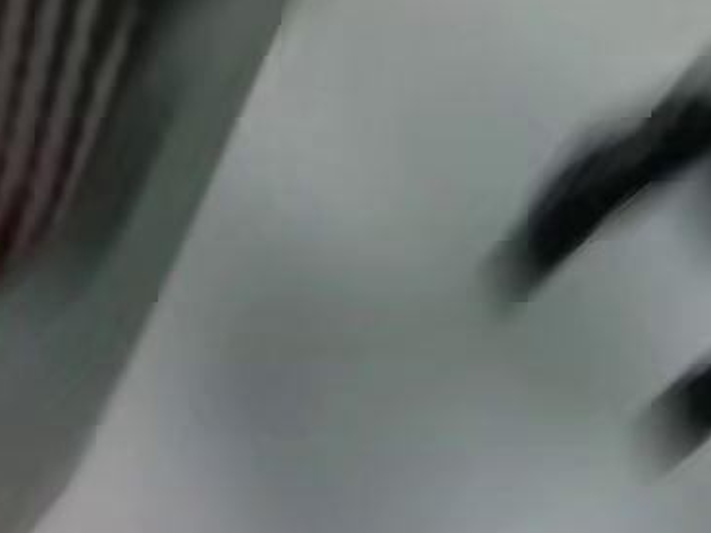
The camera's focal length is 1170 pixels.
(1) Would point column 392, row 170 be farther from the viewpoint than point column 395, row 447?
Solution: yes
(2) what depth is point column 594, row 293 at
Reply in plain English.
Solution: Somewhere near 19 in.
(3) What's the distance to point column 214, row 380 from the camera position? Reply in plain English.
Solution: It's about 15 in away.
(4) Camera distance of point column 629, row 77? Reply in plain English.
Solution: I'd say 22 in.
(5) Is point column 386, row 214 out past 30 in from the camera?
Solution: no
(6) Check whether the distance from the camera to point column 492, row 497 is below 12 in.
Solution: no
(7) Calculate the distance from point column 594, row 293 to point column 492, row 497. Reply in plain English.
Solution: approx 4 in
